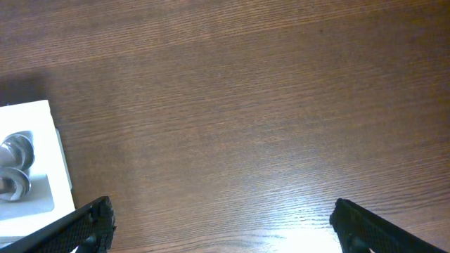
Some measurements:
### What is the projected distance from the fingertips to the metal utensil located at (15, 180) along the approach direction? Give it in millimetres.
127 millimetres

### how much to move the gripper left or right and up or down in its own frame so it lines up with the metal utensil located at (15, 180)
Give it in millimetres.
left 229 millimetres and down 86 millimetres

